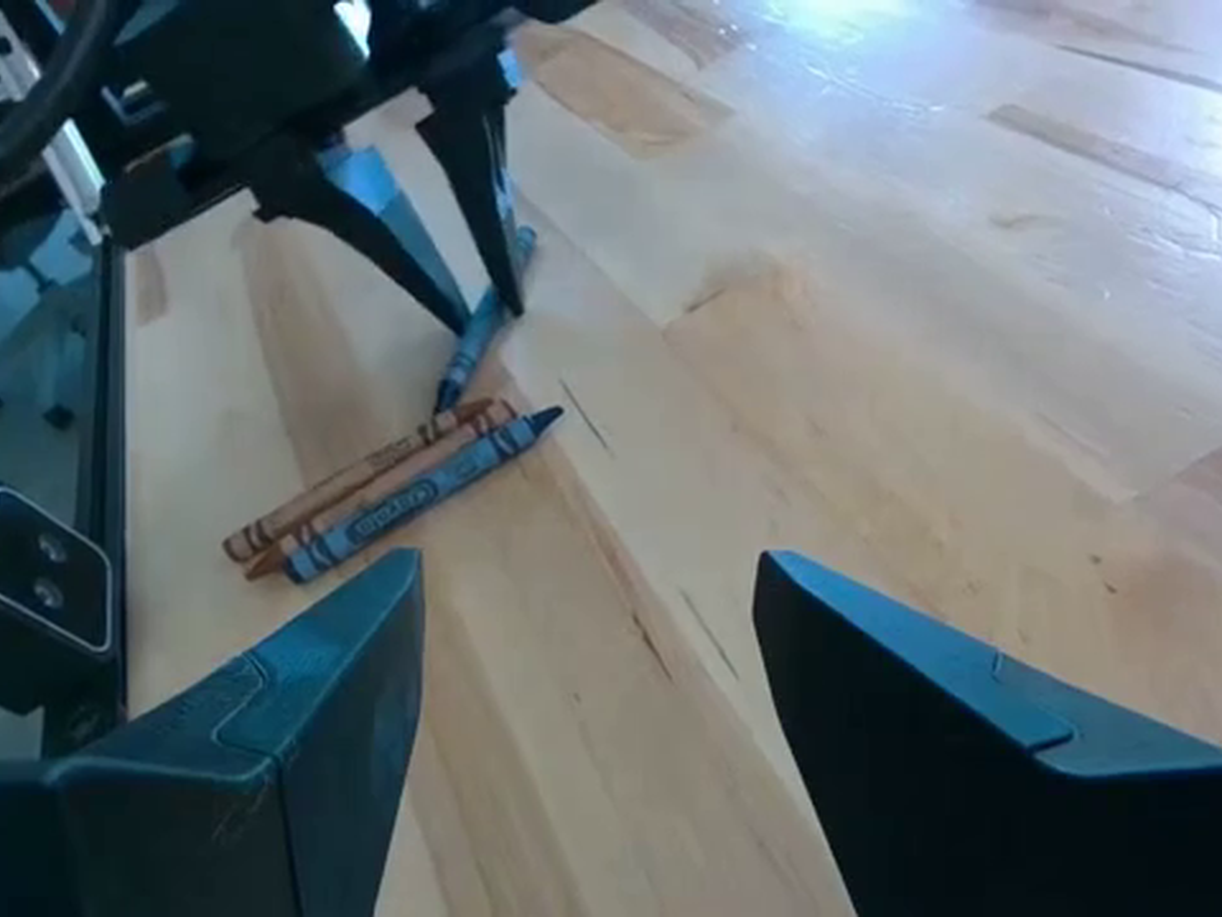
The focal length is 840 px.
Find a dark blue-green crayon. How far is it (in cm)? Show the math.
Pixel: (375, 520)
Opposite edges: (289, 572), (562, 409)
Size in pixels = √((562 − 289)² + (572 − 409)²) = 318 px
Real size ≈ 9.3 cm
Depth = focal length × real size ÷ size in pixels = 840 × 9.3 ÷ 318 = 24.6 cm
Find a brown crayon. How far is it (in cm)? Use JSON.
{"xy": [250, 538], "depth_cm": 25.5}
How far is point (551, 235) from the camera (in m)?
0.32
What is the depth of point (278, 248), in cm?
40.4
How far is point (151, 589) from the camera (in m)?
0.27
